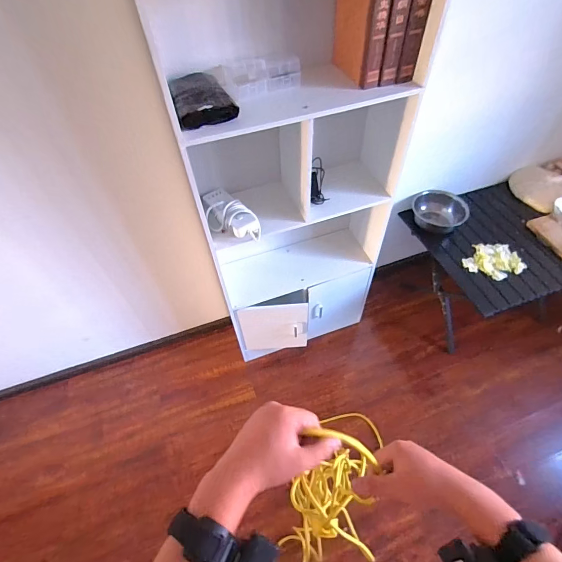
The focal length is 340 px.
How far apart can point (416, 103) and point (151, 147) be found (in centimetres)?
81.3

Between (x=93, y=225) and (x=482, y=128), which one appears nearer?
(x=93, y=225)

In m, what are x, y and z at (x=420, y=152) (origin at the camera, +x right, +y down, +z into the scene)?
(0.745, -0.687, 1.844)

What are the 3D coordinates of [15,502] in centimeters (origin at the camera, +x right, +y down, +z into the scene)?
(-95.5, 79.6, 123.6)

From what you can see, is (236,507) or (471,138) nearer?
(236,507)

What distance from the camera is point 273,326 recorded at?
143.2cm

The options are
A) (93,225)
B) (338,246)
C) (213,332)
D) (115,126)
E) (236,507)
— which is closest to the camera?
(236,507)

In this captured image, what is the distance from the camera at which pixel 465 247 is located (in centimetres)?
140.5

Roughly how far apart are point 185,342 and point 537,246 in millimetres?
1568

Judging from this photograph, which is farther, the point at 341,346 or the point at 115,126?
the point at 341,346

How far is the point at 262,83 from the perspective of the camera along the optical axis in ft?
2.726

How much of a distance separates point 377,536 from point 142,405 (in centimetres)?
107.6

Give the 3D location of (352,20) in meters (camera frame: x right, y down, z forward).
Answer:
(0.162, -0.587, 0.775)

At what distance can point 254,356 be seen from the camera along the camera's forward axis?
62.53 inches

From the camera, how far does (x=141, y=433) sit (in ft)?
4.724

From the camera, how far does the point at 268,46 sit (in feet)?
2.816

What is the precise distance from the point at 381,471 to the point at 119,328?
4.537 ft

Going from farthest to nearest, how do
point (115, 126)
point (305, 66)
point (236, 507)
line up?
point (115, 126), point (305, 66), point (236, 507)

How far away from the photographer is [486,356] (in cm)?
158.8

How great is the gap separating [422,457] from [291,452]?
0.176 m

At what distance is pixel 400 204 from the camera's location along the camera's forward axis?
59.57 inches

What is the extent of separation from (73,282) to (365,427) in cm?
129.9

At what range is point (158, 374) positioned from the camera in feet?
5.258
